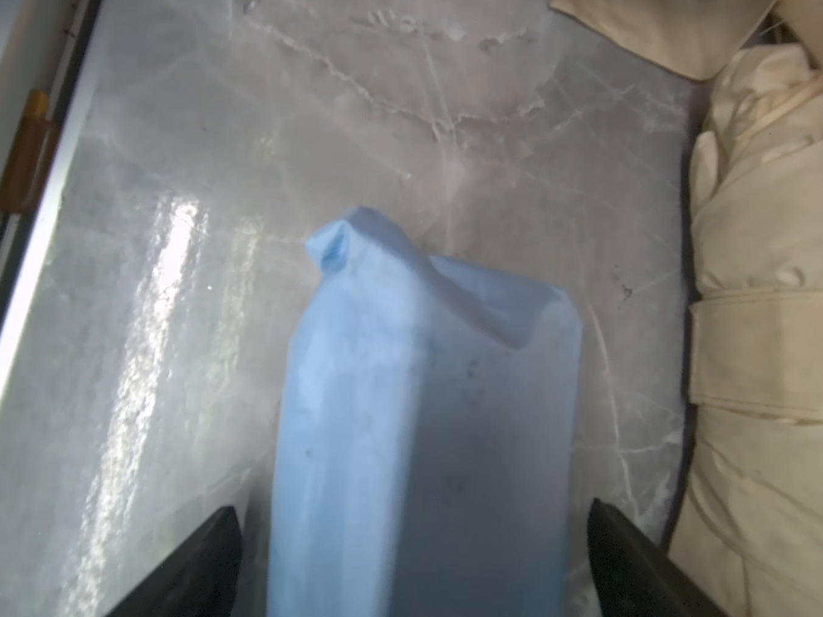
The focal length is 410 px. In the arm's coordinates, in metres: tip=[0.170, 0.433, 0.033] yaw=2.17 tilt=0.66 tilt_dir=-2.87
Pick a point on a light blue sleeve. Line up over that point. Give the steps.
Light blue sleeve: pixel (415, 573)
Where the gripper would land: (421, 532)
Gap right in the picture ≈ -0.006 m
Gap up in the picture ≈ 0.000 m
Picture right, in the arm's axes = (cos(yaw), sin(yaw)) = (cos(2.17), sin(2.17)) = (-0.564, 0.826)
Picture up, in the arm's axes = (-sin(yaw), cos(yaw)) = (-0.826, -0.564)
Move = gap right · picture right + gap up · picture up = -0.006 · (-0.564, 0.826) + 0.000 · (-0.826, -0.564) = (0.003, -0.005) m
Goal = tip + move = (0.170, 0.433) + (0.003, -0.005) = (0.173, 0.428) m
Length of the move = √(0.003² + (-0.005)²) = 0.006 m
Lined up before the move (within 0.02 m)? 0.006 < 0.02, so yes
